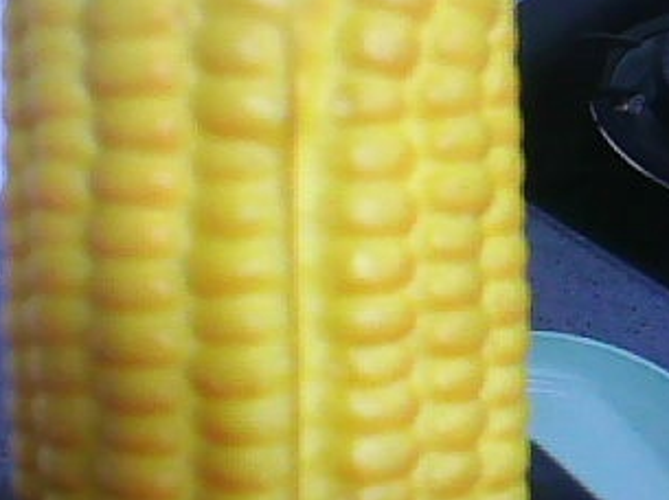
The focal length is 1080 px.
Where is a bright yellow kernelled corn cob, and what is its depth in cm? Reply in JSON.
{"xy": [275, 319], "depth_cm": 8.5}
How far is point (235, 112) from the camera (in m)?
0.08
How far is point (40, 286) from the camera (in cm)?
9.0
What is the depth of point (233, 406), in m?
0.09
